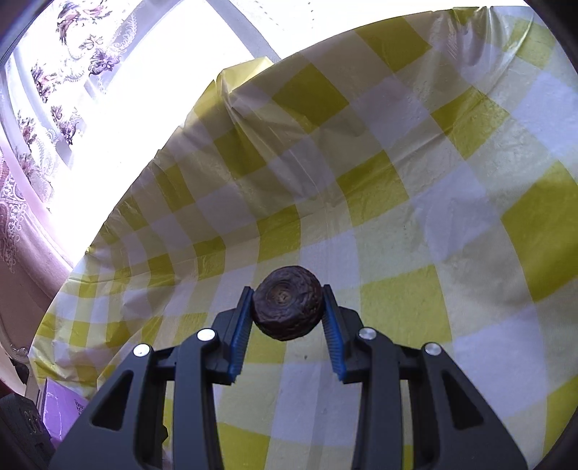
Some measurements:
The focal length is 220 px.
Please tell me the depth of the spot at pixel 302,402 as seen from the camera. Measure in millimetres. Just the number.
114
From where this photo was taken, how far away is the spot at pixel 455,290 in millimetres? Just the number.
107
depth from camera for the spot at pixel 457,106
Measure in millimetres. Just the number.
119
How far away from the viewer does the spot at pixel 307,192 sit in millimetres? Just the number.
235
